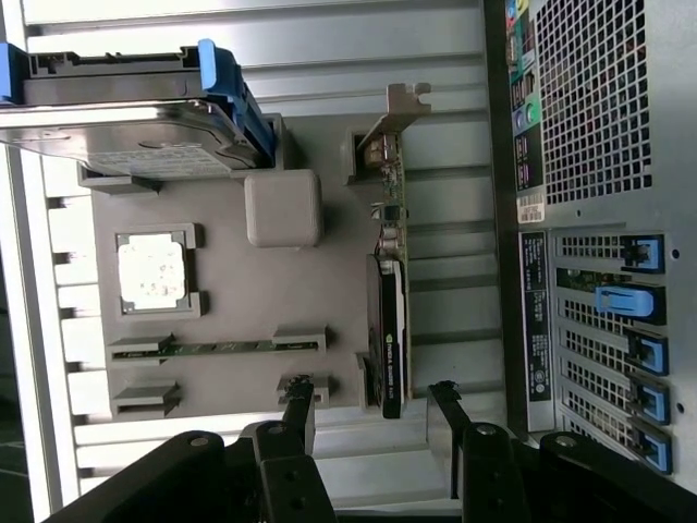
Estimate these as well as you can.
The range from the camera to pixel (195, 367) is 0.307 metres.
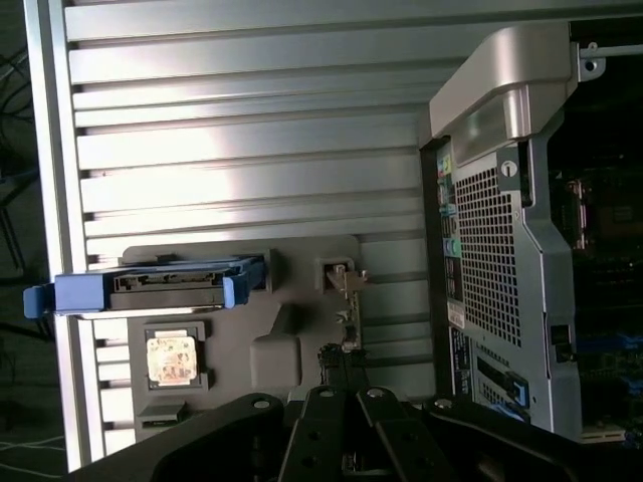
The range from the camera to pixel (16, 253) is 1.182 metres.
